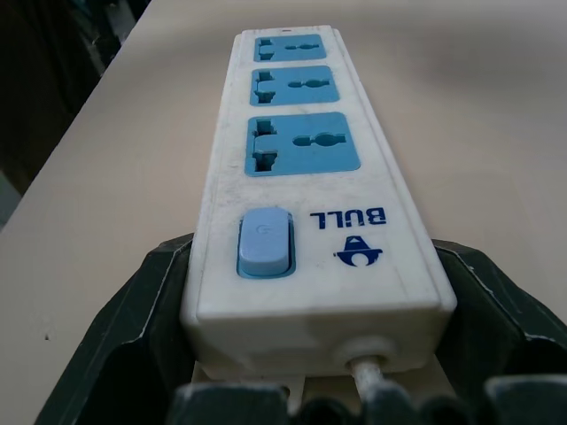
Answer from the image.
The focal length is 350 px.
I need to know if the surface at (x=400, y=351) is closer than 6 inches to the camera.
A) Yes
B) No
A) Yes

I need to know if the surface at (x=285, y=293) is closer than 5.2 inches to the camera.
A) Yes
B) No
A) Yes

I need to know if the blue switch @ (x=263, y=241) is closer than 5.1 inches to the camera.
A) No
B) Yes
B) Yes

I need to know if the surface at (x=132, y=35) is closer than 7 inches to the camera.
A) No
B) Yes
A) No

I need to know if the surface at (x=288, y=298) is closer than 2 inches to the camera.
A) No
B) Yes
A) No

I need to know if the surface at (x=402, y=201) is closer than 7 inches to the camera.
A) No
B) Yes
B) Yes

